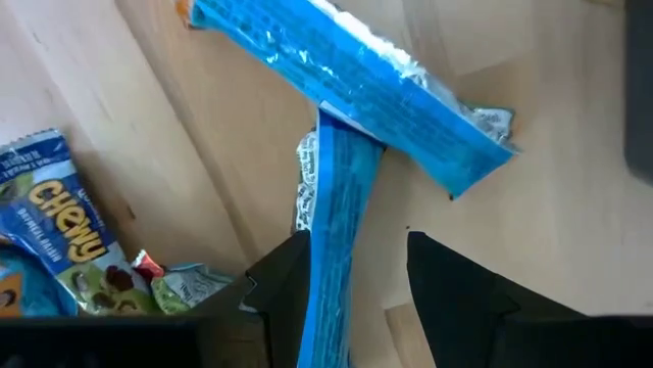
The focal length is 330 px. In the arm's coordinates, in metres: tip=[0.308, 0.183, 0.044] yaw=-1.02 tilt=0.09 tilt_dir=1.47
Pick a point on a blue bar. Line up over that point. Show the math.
Blue bar: pixel (334, 235)
Where the gripper would land: (359, 228)
Offset right in the image ≈ -0.009 m
Offset up in the image ≈ -0.001 m
Image right, in the arm's axes = (cos(yaw), sin(yaw)) = (cos(-1.02), sin(-1.02)) = (0.523, -0.852)
Image up, in the arm's axes = (-sin(yaw), cos(yaw)) = (0.852, 0.523)
Move = offset right * image right + offset up * image up = -0.009 * (0.523, -0.852) + (-0.001) * (0.852, 0.523) = (-0.006, 0.007) m
New position = tip + move = (0.308, 0.183) + (-0.006, 0.007) = (0.302, 0.190) m
Length of the move = sqrt((-0.006)^2 + 0.007^2) = 0.009 m
Lined up before moving (within 0.02 m)? 0.009 < 0.02, so yes
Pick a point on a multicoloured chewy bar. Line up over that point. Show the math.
Multicoloured chewy bar: pixel (61, 230)
Where the gripper would land: (359, 228)
Offset right in the image ≈ -0.110 m
Offset up in the image ≈ 0.001 m
Image right, in the arm's axes = (cos(yaw), sin(yaw)) = (cos(-1.02), sin(-1.02)) = (0.523, -0.852)
Image up, in the arm's axes = (-sin(yaw), cos(yaw)) = (0.852, 0.523)
Move = offset right * image right + offset up * image up = -0.110 * (0.523, -0.852) + 0.001 * (0.852, 0.523) = (-0.057, 0.094) m
New position = tip + move = (0.308, 0.183) + (-0.057, 0.094) = (0.251, 0.277) m
Length of the move = sqrt((-0.057)^2 + 0.094^2) = 0.110 m
Lined up before moving (within 0.02 m)? 0.110 >= 0.02, so no
